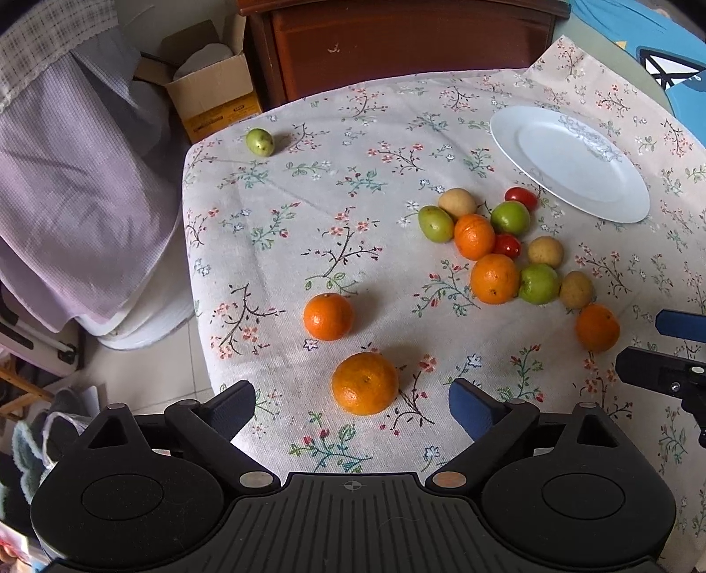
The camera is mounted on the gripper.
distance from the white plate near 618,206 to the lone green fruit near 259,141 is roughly 363 millimeters
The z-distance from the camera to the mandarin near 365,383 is 159 millimeters.
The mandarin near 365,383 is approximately 35 millimeters in width.
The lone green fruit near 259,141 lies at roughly 288 millimeters from the camera.
